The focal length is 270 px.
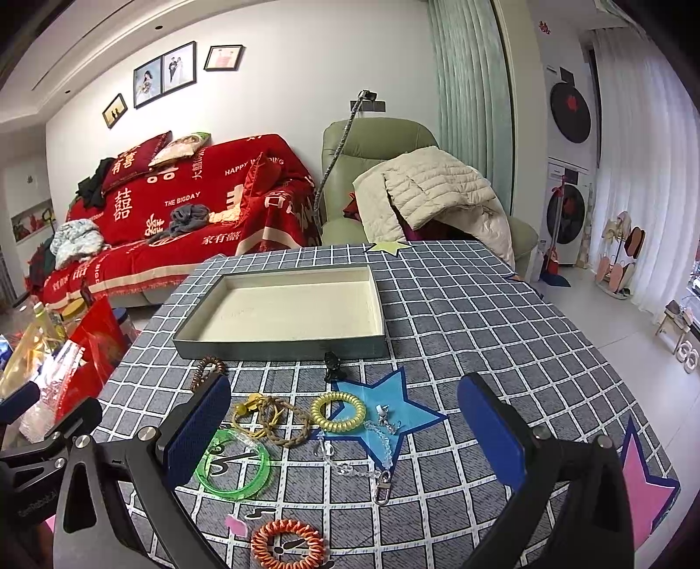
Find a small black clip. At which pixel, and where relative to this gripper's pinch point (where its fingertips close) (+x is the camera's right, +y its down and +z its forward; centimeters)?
(334, 366), offset (-1.1, 3.8, 16.6)

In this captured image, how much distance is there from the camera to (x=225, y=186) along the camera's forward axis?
1581 mm

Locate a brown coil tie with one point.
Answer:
(202, 366)

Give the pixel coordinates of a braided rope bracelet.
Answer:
(276, 420)

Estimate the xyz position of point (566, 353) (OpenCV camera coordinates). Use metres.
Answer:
(0.327, 0.080, 0.286)

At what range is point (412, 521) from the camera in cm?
15.5

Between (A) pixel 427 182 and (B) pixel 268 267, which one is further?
(A) pixel 427 182

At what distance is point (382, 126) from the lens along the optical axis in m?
1.349

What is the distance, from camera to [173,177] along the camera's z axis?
153.6 cm

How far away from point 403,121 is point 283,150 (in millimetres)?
810

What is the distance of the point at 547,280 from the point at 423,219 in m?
1.428

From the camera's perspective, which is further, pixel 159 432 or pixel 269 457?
pixel 269 457

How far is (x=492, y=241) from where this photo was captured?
84.7 cm

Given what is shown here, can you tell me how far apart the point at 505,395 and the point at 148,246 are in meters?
1.700

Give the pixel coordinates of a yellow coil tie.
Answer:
(338,410)

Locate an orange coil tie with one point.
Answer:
(289, 545)

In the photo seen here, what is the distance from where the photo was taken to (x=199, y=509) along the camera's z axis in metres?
0.160

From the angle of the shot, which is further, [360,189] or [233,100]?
[233,100]

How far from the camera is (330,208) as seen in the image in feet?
4.252

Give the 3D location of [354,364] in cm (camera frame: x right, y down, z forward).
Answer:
(1.5, 8.0, 32.3)

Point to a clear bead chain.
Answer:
[363,455]

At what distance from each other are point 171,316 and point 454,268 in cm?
58.2

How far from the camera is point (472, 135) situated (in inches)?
49.19
